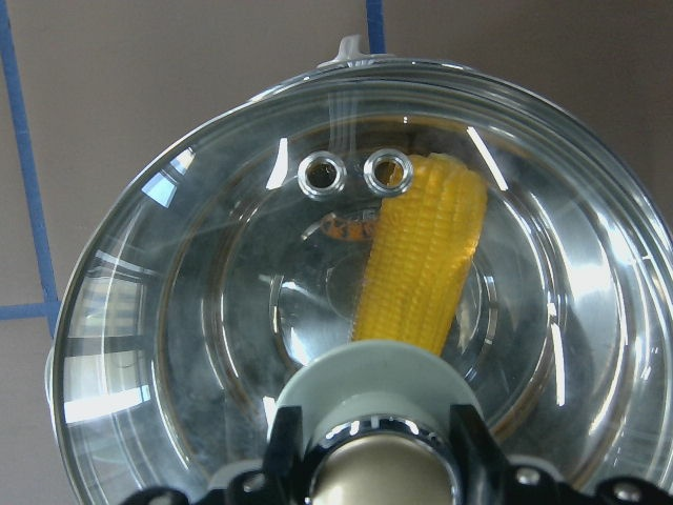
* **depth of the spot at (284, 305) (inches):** 11.5
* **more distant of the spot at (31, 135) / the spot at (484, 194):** spot at (31, 135)
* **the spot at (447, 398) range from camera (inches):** 5.8
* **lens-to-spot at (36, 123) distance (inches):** 12.6
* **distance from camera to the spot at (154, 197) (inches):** 7.3
